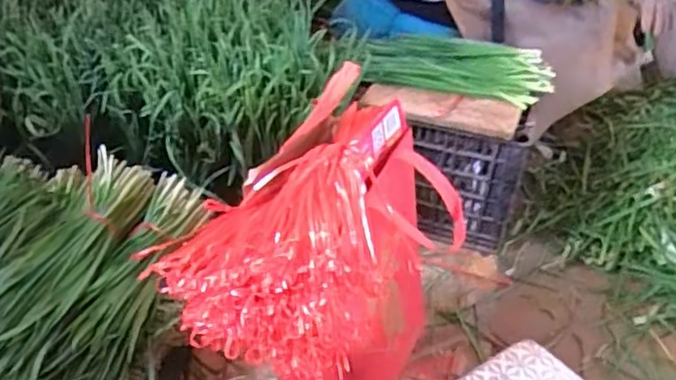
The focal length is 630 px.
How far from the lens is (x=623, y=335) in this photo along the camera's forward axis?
1.095 m

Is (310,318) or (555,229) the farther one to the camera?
(555,229)

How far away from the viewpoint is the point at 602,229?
49.95 inches

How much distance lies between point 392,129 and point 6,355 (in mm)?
580

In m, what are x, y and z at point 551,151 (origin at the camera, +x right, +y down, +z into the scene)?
(0.488, -0.086, 1.475)

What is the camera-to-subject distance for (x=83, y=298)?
84.7 cm

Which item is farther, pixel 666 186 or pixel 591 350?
pixel 666 186

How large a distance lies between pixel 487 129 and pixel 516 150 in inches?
2.50

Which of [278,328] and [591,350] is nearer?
[278,328]

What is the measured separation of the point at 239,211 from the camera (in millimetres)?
731

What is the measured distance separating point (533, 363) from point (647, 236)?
1.977 feet

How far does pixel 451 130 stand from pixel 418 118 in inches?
2.49

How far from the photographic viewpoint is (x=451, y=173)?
3.937 ft

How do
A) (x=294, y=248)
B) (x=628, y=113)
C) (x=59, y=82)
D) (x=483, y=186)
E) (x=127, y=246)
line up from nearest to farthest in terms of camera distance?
(x=294, y=248) < (x=127, y=246) < (x=59, y=82) < (x=483, y=186) < (x=628, y=113)

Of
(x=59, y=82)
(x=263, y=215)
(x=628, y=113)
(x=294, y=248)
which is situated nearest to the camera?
(x=294, y=248)

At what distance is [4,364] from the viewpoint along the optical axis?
0.764 metres

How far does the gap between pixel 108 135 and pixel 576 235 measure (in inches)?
36.15

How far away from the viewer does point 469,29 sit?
1.431m

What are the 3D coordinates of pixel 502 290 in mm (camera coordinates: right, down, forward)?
(304, 190, 1173)

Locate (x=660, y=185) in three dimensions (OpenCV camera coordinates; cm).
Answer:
(63.8, -0.7, 127.9)

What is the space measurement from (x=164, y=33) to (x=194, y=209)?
1.075 feet

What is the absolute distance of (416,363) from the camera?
1039 millimetres

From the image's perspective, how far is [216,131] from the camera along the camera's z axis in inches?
37.37
